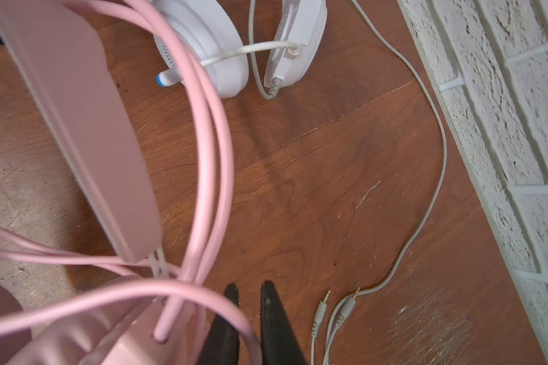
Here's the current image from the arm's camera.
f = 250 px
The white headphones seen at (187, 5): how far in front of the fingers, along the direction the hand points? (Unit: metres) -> 0.140 metres
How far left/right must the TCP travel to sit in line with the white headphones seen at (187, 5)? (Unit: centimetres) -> left by 4.1 centimetres
